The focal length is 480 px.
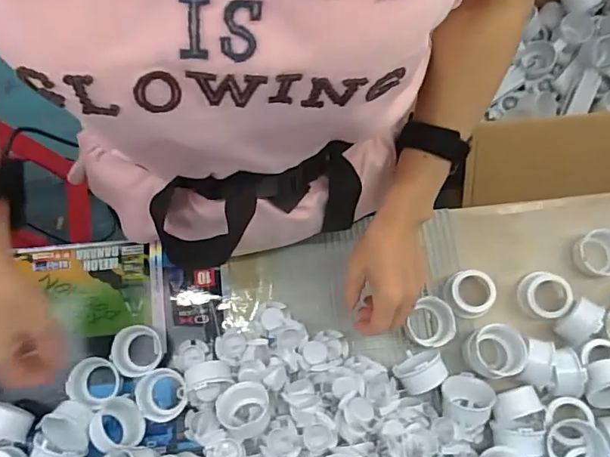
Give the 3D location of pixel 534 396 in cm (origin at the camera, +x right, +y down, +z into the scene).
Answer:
(24.0, 17.6, 50.7)

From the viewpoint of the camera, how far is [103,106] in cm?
22.5

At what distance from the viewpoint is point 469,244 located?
0.626 meters

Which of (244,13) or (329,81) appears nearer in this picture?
(244,13)

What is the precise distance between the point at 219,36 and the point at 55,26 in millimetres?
65

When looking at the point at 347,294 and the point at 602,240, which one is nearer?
the point at 347,294

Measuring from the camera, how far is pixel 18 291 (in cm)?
39.6

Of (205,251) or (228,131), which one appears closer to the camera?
(228,131)

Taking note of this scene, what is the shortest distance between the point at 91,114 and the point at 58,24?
0.047 meters

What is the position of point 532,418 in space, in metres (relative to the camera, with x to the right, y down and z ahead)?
(0.245, 0.206, 0.521)

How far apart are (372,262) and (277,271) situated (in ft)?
0.502

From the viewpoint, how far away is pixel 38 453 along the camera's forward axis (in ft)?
1.557

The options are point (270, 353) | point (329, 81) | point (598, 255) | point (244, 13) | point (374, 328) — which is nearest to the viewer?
point (244, 13)

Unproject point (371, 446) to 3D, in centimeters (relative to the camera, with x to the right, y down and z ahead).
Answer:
(6.5, 21.4, 46.9)

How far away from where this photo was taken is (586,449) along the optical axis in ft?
1.606

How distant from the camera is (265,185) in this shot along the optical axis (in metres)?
0.383

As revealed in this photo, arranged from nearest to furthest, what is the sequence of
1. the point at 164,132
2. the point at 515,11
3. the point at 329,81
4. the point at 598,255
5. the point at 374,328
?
the point at 329,81 → the point at 164,132 → the point at 515,11 → the point at 374,328 → the point at 598,255

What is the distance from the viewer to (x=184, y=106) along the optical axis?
0.788 ft

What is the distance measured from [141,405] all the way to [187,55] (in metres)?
0.418

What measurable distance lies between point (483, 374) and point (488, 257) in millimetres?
158

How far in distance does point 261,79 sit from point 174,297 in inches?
14.99

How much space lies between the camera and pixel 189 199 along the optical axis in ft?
1.356

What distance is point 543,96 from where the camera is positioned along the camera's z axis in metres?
0.914
